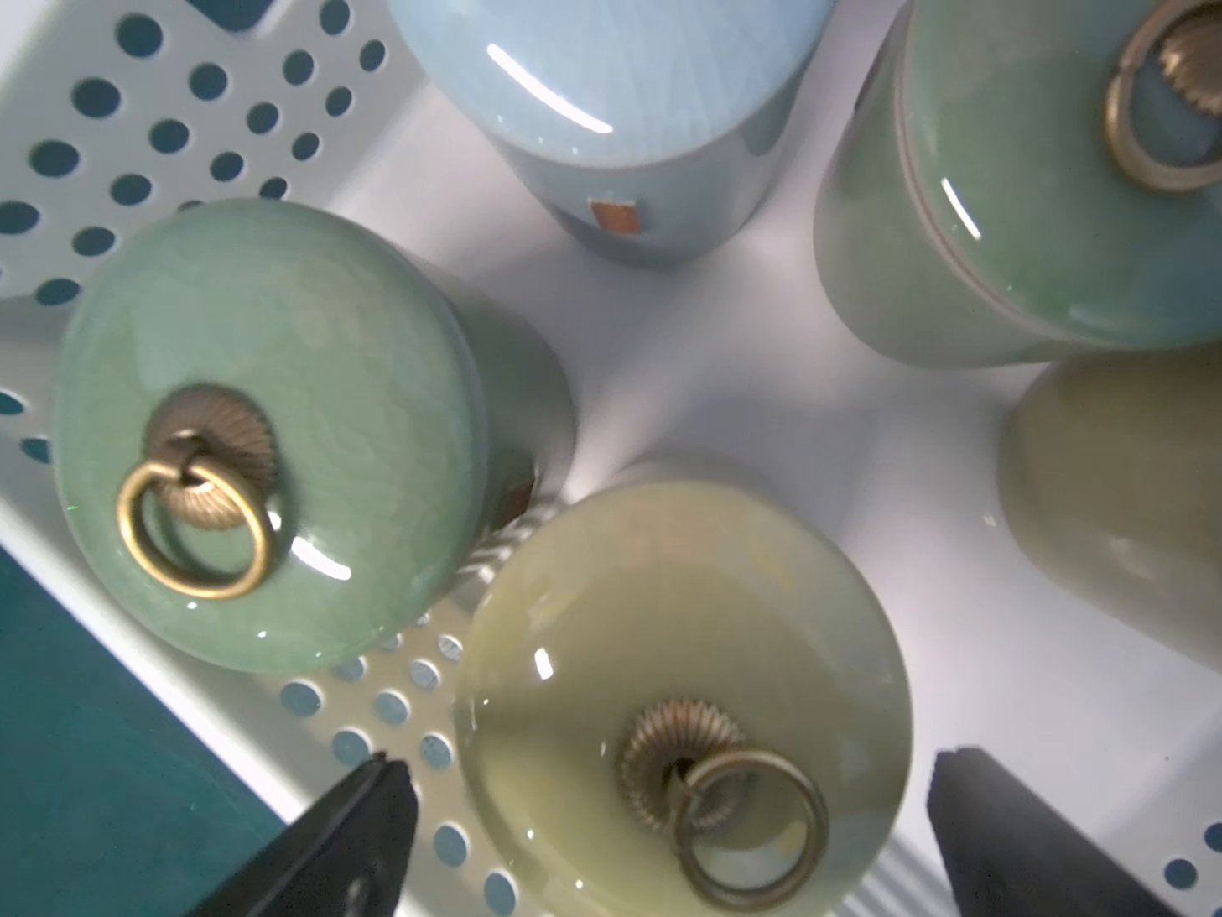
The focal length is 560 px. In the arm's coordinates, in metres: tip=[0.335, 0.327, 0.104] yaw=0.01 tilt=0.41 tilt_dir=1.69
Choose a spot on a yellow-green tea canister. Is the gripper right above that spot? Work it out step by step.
Yellow-green tea canister: at (678, 664)
Where the gripper would land: (665, 803)
Error right in the image ~ 0.002 m
Error up in the image ~ 0.023 m
Image right, in the arm's axes = (cos(yaw), sin(yaw)) = (cos(0.01), sin(0.01)) = (1.000, 0.010)
Image up, in the arm's axes = (-sin(yaw), cos(yaw)) = (-0.010, 1.000)
Move = error right * image right + error up * image up = 0.002 * (1.000, 0.010) + 0.023 * (-0.010, 1.000) = (0.002, 0.023) m
New position = tip + move = (0.335, 0.327) + (0.002, 0.023) = (0.337, 0.350) m
Distance to move = sqrt(0.002**2 + 0.023**2) = 0.023 m
Lined up (within 0.02 m)? 0.023 >= 0.02, so no
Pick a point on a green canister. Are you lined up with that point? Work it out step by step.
Green canister: at (267, 435)
Where the gripper would land: (665, 803)
Error right in the image ~ -0.061 m
Error up in the image ~ 0.058 m
Image right, in the arm's axes = (cos(yaw), sin(yaw)) = (cos(0.01), sin(0.01)) = (1.000, 0.010)
Image up, in the arm's axes = (-sin(yaw), cos(yaw)) = (-0.010, 1.000)
Move = error right * image right + error up * image up = -0.061 * (1.000, 0.010) + 0.058 * (-0.010, 1.000) = (-0.062, 0.057) m
New position = tip + move = (0.335, 0.327) + (-0.062, 0.057) = (0.273, 0.384) m
Distance to move = sqrt((-0.062)**2 + 0.057**2) = 0.084 m
Lined up (within 0.02 m)? 0.084 >= 0.02, so no
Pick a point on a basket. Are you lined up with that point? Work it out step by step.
Basket: at (772, 392)
Where the gripper would land: (665, 803)
Error right in the image ~ 0.029 m
Error up in the image ~ 0.072 m
Image right, in the arm's axes = (cos(yaw), sin(yaw)) = (cos(0.01), sin(0.01)) = (1.000, 0.010)
Image up, in the arm's axes = (-sin(yaw), cos(yaw)) = (-0.010, 1.000)
Move = error right * image right + error up * image up = 0.029 * (1.000, 0.010) + 0.072 * (-0.010, 1.000) = (0.028, 0.072) m
New position = tip + move = (0.335, 0.327) + (0.028, 0.072) = (0.363, 0.399) m
Distance to move = sqrt(0.028**2 + 0.072**2) = 0.077 m
Lined up (within 0.02 m)? 0.077 >= 0.02, so no
